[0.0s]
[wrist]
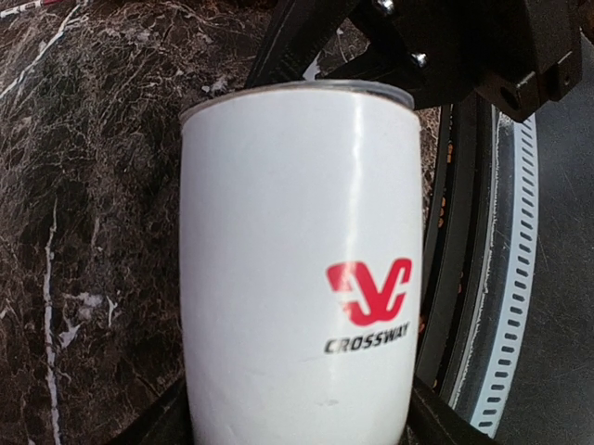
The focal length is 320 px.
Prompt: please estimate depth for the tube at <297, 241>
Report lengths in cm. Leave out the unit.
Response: 5.2

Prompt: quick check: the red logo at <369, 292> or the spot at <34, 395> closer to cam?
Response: red logo at <369, 292>

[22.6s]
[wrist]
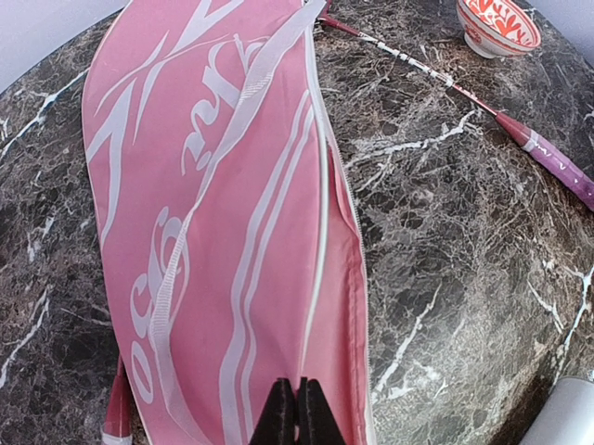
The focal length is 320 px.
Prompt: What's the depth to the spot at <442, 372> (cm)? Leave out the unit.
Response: 20.3

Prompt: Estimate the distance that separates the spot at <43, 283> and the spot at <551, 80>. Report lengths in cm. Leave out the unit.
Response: 63.0

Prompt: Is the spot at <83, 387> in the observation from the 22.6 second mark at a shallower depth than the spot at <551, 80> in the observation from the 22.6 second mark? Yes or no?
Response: Yes

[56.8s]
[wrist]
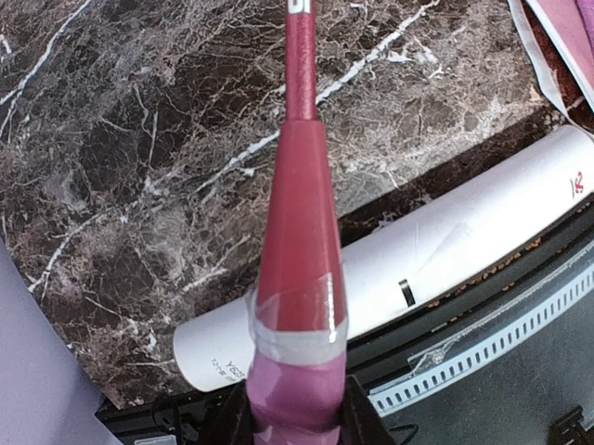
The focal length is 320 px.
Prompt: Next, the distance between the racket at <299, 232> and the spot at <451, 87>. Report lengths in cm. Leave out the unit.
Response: 23.9

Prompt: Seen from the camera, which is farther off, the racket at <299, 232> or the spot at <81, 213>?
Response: spot at <81, 213>

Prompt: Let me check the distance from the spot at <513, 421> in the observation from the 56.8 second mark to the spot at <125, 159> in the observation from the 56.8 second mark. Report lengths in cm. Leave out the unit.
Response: 58.1

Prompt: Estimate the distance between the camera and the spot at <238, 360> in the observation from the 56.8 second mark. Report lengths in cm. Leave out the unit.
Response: 21.9

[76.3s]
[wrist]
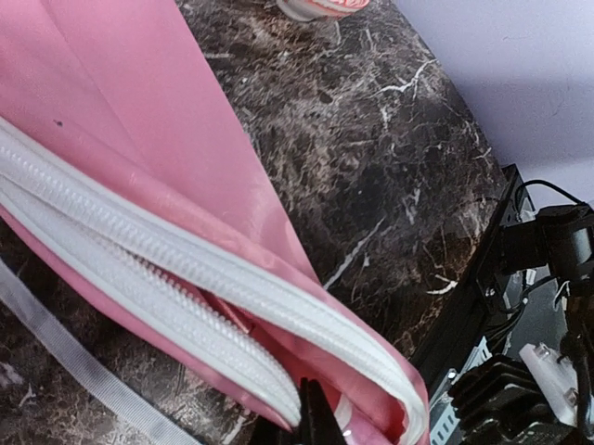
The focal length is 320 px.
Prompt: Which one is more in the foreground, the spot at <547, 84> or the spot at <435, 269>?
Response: spot at <435, 269>

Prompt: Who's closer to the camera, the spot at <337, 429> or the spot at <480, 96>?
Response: spot at <337, 429>

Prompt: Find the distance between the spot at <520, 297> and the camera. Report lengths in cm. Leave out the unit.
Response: 37.3

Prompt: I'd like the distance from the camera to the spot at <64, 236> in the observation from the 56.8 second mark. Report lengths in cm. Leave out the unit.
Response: 27.0

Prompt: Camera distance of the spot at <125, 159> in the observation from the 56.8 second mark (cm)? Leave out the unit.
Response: 25.0

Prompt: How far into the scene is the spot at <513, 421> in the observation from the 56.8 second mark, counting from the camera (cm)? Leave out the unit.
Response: 31.7

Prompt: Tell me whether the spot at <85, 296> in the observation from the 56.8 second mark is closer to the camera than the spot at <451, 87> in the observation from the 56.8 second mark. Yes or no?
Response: No

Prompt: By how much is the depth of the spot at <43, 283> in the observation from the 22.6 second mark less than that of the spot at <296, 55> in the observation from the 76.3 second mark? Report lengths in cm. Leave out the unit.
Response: 7.1

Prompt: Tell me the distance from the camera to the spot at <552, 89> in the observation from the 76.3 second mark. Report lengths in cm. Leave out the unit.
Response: 36.5

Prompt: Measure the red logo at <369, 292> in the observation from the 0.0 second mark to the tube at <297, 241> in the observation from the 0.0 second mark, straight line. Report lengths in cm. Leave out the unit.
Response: 1.6

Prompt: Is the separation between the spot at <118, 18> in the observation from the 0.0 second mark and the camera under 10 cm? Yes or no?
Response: No

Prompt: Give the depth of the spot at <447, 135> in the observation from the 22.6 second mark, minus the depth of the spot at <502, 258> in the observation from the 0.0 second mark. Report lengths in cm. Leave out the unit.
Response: 4.6

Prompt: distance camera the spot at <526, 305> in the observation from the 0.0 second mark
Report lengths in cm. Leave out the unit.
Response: 21.4

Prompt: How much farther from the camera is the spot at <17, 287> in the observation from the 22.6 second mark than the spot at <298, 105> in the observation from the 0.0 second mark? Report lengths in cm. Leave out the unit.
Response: 15.0

